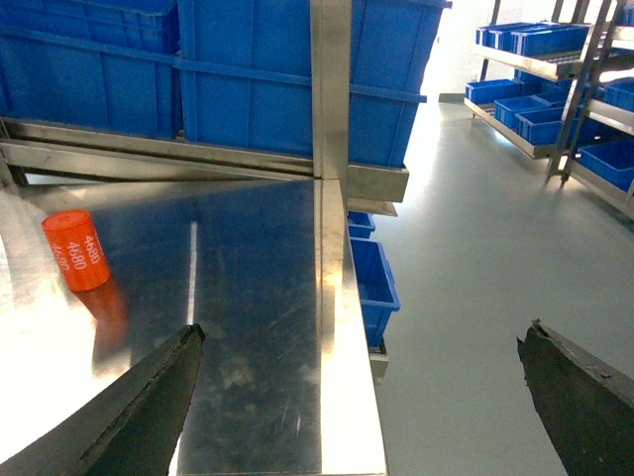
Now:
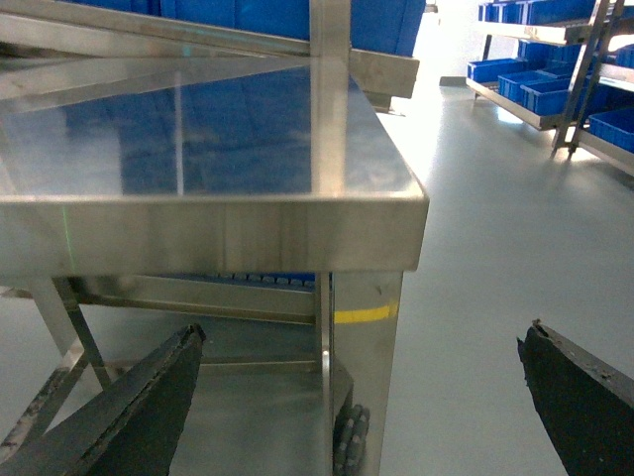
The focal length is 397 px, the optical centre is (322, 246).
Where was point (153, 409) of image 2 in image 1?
on the gripper
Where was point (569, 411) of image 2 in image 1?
on the gripper
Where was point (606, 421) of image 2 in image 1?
on the gripper
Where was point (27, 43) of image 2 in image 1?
[72, 170]
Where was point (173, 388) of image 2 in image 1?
on the gripper
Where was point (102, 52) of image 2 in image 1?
[135, 175]
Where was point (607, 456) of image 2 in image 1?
on the gripper
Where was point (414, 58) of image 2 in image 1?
[405, 171]
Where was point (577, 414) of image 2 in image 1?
on the gripper
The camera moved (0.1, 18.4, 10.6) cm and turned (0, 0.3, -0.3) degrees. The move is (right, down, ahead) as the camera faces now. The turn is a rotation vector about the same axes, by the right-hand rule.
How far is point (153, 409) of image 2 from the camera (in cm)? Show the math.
Match in image 1: it moves with the camera, so can't triangulate
Depth by eye ≈ 8.0 cm
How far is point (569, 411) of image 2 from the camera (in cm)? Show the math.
Match in image 1: it moves with the camera, so can't triangulate
Depth by eye ≈ 8.2 cm
